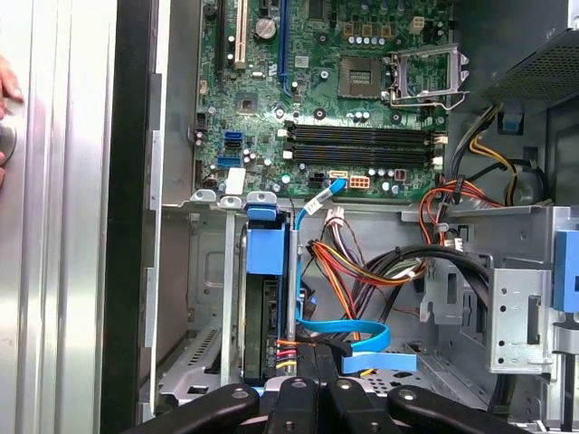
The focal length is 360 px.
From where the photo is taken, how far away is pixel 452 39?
35.0 centimetres

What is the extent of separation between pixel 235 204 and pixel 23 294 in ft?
0.991

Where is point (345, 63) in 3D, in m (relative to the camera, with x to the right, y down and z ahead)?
(0.054, -0.155, 0.348)

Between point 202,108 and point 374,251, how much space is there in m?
0.221

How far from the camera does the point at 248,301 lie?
0.213 meters

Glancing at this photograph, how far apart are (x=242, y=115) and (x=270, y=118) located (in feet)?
0.087

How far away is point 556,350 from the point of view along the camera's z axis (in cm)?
20.4

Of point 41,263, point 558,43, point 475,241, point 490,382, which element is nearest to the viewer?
point 558,43

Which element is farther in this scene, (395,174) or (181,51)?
(395,174)

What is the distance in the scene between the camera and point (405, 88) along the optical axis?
0.341 m

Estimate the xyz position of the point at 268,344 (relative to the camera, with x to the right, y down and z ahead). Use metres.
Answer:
(-0.012, 0.070, 0.203)

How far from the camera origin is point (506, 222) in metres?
0.250

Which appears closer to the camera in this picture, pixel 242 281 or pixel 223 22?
pixel 242 281

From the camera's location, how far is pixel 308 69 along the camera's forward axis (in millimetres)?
349

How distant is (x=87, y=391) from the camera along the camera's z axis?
366mm

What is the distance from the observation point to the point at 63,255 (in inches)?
14.42

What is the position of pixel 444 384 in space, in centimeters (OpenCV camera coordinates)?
(11.5, 12.0, 26.2)

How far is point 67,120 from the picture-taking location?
14.42 inches

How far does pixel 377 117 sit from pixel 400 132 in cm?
2.7

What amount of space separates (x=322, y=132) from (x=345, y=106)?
0.036 m

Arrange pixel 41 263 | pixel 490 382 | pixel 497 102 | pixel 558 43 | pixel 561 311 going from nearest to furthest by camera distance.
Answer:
pixel 561 311
pixel 558 43
pixel 490 382
pixel 497 102
pixel 41 263

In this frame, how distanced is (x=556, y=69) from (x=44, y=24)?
0.470 metres

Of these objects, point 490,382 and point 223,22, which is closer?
point 490,382
